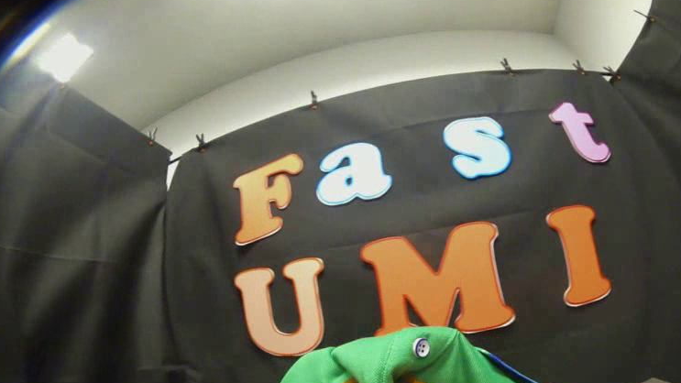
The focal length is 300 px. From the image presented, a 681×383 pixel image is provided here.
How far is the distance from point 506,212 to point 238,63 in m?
2.48

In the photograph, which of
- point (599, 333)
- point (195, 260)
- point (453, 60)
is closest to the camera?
point (599, 333)

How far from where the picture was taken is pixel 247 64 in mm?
2341

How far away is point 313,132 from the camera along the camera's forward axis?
4.231 ft

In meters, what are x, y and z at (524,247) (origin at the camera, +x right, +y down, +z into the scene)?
(0.519, 0.161, 0.722)

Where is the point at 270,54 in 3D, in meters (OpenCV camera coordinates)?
(-0.617, -1.372, 2.285)

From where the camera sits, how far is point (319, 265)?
0.89m

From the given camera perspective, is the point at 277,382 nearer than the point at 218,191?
Yes

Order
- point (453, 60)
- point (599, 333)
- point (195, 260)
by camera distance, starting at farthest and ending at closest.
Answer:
point (453, 60) → point (195, 260) → point (599, 333)

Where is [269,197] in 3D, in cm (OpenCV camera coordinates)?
(-27.1, 1.8, 112.6)

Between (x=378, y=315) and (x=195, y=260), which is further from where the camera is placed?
(x=195, y=260)

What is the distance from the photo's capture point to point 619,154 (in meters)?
0.80

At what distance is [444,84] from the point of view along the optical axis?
1.26 metres

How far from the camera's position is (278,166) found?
3.968 feet

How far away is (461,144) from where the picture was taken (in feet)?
3.28

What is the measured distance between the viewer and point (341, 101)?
55.20 inches

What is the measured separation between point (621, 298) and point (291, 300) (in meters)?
1.04

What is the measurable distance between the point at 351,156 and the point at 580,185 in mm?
827

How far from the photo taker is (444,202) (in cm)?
87.1

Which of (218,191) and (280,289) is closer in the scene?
(280,289)

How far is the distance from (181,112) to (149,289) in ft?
6.98

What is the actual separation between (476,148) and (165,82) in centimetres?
273.7

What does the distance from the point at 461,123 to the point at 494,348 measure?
90.3 cm
